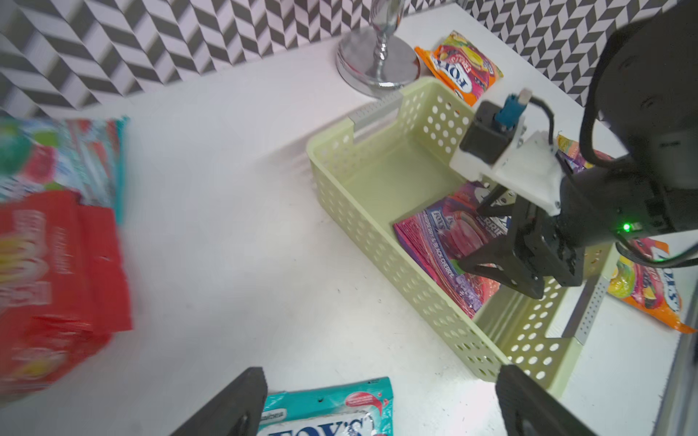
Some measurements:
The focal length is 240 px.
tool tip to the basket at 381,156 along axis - 30.9cm
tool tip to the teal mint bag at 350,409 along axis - 6.9cm
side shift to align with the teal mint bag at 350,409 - left by 1.5cm
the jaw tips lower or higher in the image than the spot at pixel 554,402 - higher
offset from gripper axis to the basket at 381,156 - right by 2.4cm, up by 1.5cm
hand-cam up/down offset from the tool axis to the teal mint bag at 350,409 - down by 15.1cm
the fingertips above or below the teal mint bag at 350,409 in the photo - above
